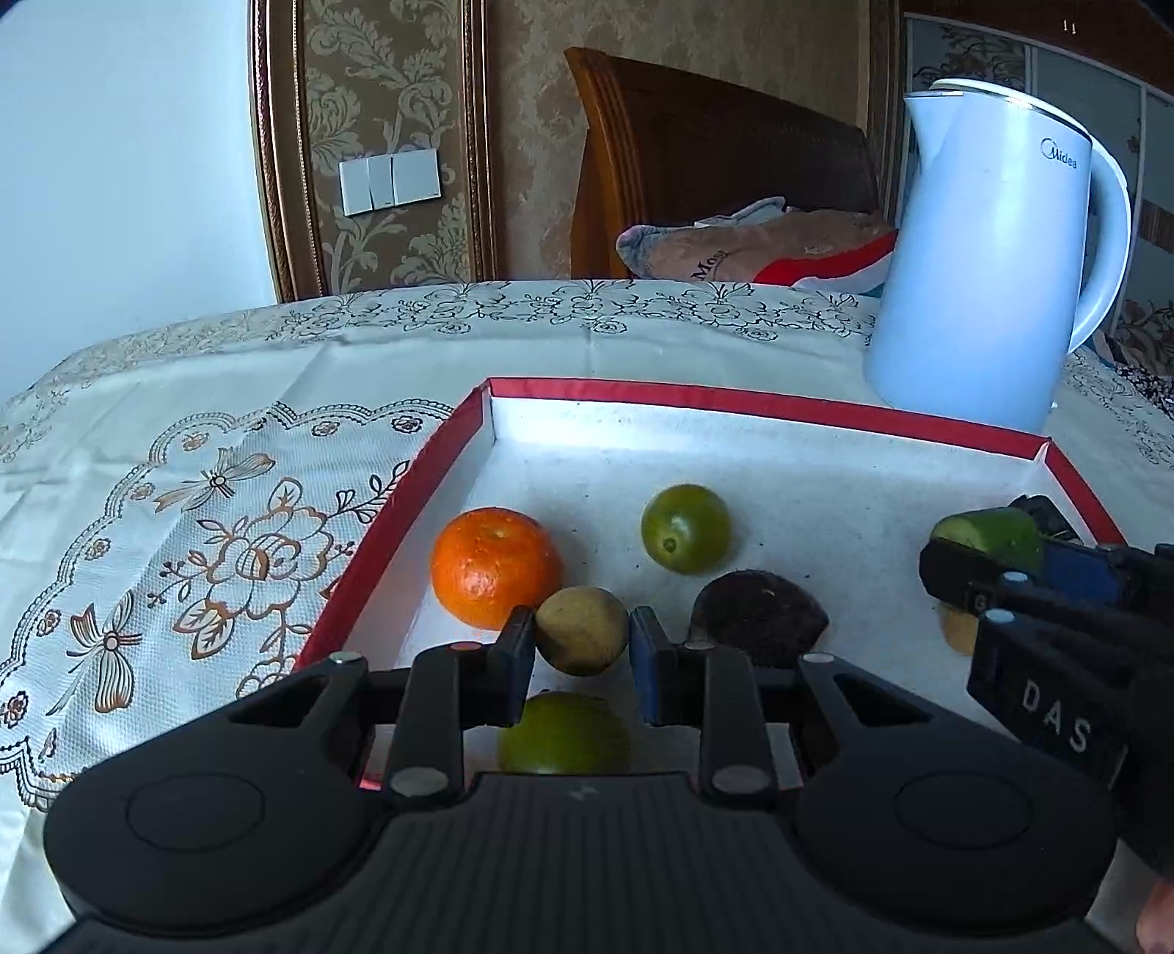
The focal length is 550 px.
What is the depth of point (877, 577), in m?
0.195
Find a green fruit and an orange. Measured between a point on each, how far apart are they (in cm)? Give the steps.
Green fruit: at (687, 518), depth ≈ 18.7 cm
Orange: at (495, 561), depth ≈ 16.6 cm
Gap in the image plane ≈ 6.4 cm
Depth gap = 18.7 - 16.6 = 2.1 cm
Total distance = √(gap in the image plane² + depth gap²) = √(6.4² + 2.1²) = 6.7 cm
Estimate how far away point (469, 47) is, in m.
0.691
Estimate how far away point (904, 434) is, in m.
0.237
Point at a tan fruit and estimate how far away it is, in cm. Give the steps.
Location: (580, 621)
Edges: (581, 586), (581, 676)
Apparent size = 676 - 586 = 90 px
True size ≈ 2.4 cm
Distance = focal length × true size / apparent size = 550 × 2.4 / 90 = 14.7 cm
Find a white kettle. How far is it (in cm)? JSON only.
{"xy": [984, 306], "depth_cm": 24.7}
